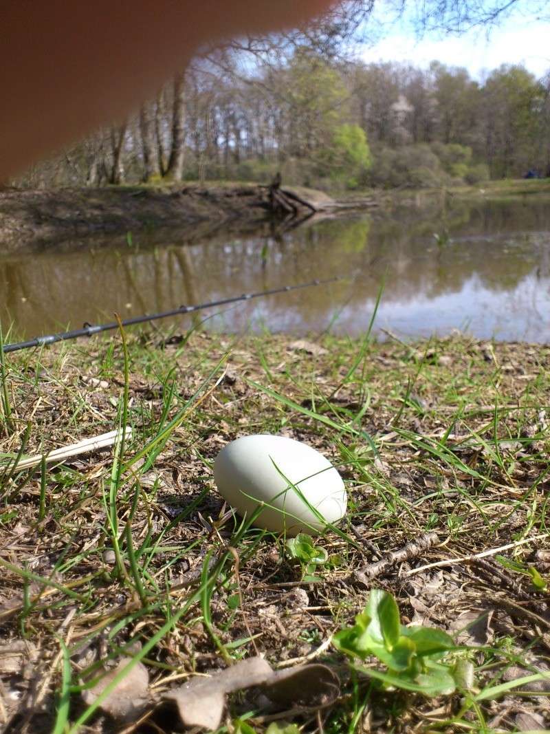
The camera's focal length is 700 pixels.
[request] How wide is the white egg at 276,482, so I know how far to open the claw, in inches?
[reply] Around 1.6 in.
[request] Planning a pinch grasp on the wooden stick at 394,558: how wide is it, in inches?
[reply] Around 0.2 in.
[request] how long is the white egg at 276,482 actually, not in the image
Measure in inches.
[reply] Around 2.3 in.
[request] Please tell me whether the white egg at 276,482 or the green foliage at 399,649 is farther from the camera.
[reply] The white egg.
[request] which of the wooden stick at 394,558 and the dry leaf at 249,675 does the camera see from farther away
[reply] The wooden stick.
